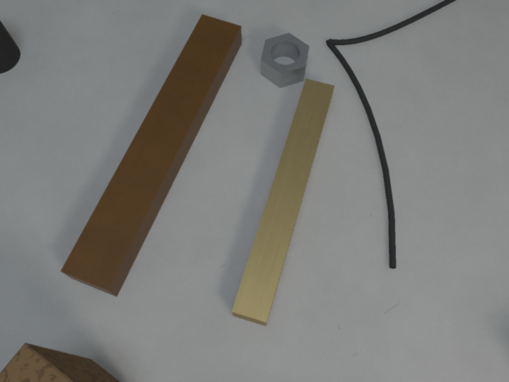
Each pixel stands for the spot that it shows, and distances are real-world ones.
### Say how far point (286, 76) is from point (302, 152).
Around 6.3 cm

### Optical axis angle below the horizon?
Around 67°

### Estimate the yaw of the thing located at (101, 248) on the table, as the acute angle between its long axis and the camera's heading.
Around 21°

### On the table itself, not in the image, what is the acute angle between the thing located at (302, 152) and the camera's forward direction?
Around 17°

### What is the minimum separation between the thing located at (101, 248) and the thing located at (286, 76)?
Around 2.0 cm

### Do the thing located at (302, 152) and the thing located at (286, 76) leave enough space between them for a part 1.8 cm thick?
No

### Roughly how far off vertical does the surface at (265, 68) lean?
Around 1°

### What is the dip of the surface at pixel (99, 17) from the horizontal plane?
Around 0°

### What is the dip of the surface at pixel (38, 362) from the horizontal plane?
Around 1°

